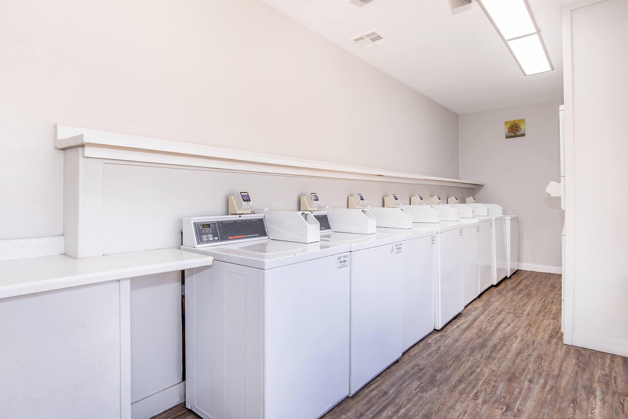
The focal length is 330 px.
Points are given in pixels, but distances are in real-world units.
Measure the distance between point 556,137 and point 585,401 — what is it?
4.30 metres

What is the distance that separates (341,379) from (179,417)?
0.92 m

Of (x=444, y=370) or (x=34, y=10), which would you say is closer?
(x=34, y=10)

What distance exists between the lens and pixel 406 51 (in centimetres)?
330

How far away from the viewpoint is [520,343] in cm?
262

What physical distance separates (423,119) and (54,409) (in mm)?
4704

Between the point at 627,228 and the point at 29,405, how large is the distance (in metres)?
3.50

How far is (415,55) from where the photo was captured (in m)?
3.38

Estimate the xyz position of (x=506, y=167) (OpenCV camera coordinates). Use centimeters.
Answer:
(317, -69, 539)

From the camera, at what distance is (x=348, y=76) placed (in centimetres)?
329

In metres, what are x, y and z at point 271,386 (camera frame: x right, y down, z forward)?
(-0.19, 0.78, 1.46)

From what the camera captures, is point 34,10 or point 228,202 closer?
point 34,10

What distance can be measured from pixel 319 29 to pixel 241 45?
2.95ft

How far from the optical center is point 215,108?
215 centimetres

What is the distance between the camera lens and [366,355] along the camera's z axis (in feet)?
6.61

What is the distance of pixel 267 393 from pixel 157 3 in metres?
2.13

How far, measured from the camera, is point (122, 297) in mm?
1307

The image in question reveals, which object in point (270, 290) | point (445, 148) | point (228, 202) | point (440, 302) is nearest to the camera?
point (270, 290)

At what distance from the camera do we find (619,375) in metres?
2.13

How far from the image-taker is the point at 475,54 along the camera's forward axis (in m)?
3.38

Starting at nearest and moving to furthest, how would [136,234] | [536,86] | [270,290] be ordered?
[270,290], [136,234], [536,86]

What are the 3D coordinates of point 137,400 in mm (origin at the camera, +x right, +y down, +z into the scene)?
(-940, 1015, 1749)
